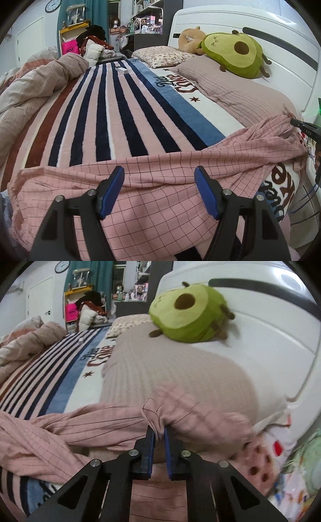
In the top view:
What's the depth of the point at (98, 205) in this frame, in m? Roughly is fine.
0.06 metres.
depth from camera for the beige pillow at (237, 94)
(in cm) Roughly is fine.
35 centimetres.
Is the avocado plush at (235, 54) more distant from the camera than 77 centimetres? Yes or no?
No.
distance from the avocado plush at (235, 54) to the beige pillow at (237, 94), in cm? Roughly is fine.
30 centimetres.
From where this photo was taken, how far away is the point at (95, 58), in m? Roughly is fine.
1.31 metres.
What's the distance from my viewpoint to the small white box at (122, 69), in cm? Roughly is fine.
66 centimetres.
